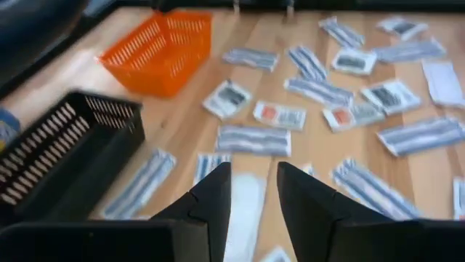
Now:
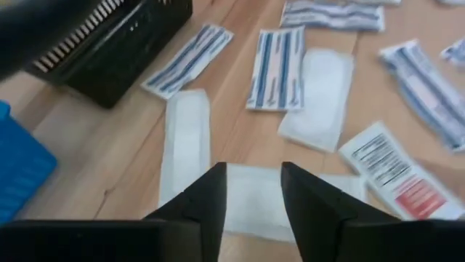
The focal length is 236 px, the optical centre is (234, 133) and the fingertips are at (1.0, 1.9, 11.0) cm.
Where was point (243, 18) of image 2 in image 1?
[185, 143]
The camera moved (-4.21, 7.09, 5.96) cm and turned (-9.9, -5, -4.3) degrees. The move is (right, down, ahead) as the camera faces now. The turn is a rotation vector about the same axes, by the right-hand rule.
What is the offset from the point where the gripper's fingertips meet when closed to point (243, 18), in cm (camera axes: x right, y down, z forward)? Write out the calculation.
Match in image 1: (185, 143)
Lens distortion: small
With the camera's turn undone = (185, 143) rotated by (9.9, 5, 4.3) degrees = (207, 99)
Disparity in y = 99 - 18 = 81 px
Pixels from centre = 99 - 133 = -34 px
Depth = (focal length · move down - pixels from centre · move ahead) / disparity = (236 · 7.09 - (-34) · 5.96) / 81 = (1673.24 - (-202.64)) / 81 = 1875.88 / 81 = 23.2 cm
Right of the camera = (x - centre x) · depth / focal length = (243 - 234) · 23.2 / 236 = 0.9 cm
Down from the camera = (y - centre y) · depth / focal length = (18 - 133) · 23.2 / 236 = -11.3 cm
From the fingertips = (right, down, depth) - fingertips = (0.9, -11.3, 23.2) - (1.0, 1.9, 11.0) = (-0.1, -13.2, 12.2) cm
Would closing now pinch that exact spot? no
